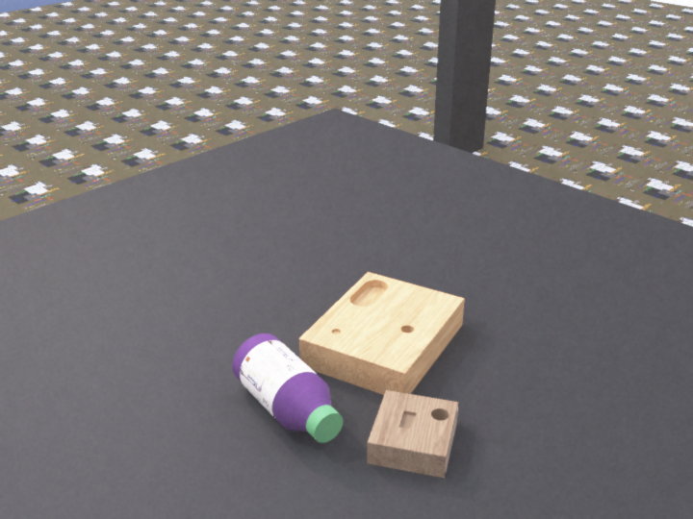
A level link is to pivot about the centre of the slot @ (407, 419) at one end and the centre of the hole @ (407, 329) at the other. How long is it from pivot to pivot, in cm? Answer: 12.5cm
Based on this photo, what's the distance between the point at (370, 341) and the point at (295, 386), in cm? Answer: 11.7cm
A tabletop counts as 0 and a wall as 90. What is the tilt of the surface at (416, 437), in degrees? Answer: 0 deg
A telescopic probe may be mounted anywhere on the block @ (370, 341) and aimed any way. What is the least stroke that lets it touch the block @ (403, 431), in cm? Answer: 1.6cm
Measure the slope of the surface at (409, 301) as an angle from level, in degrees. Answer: 0 deg
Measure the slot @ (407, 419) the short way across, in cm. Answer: 1.2cm
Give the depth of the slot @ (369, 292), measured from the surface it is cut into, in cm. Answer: 1.0cm
